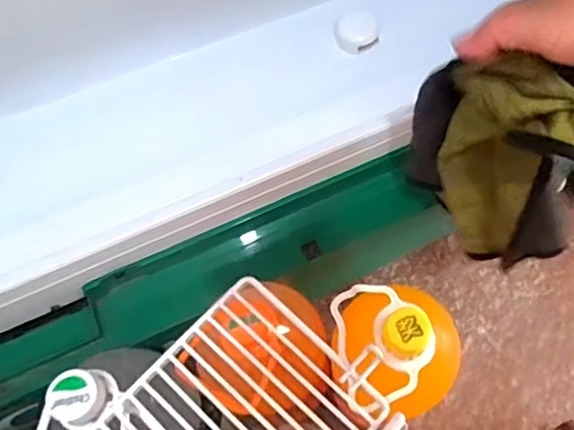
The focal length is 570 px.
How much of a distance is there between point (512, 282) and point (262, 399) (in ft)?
1.545

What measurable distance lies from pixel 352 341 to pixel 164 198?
243 mm

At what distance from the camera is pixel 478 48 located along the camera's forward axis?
307 millimetres

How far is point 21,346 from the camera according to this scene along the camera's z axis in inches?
21.41

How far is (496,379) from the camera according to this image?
2.212 ft

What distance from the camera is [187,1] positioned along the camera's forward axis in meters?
0.503

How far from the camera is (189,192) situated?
56.6 centimetres

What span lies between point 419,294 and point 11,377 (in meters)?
0.352

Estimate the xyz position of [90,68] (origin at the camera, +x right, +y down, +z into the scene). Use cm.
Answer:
(-16.2, -12.3, 49.4)

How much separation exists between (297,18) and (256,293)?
289 millimetres

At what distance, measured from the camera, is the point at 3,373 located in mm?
535

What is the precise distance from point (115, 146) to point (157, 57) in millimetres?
89

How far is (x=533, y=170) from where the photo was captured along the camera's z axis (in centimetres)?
39.1

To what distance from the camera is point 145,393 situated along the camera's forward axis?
0.373m

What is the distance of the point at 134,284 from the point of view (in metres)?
0.559

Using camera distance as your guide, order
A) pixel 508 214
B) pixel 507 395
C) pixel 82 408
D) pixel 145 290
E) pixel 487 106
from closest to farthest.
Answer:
1. pixel 487 106
2. pixel 82 408
3. pixel 508 214
4. pixel 145 290
5. pixel 507 395

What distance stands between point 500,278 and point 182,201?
1.381ft

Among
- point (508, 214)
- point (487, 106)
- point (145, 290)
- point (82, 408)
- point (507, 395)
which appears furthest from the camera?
point (507, 395)

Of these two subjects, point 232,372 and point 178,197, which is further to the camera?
point 178,197

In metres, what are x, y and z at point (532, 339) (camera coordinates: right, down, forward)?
(0.307, 0.156, 0.683)

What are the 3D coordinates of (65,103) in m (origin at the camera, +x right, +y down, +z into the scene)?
(-0.186, -0.095, 0.505)

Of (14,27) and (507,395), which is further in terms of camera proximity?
(507,395)

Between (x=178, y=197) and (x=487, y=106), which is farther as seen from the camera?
(x=178, y=197)
